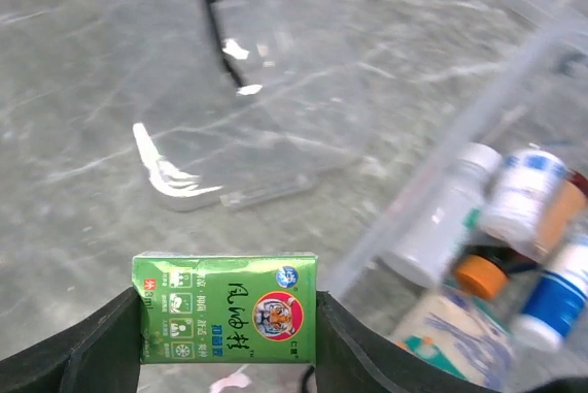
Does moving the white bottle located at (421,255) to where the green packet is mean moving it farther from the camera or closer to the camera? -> closer
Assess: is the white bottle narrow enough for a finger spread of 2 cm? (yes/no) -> no
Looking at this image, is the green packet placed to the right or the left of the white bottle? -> left
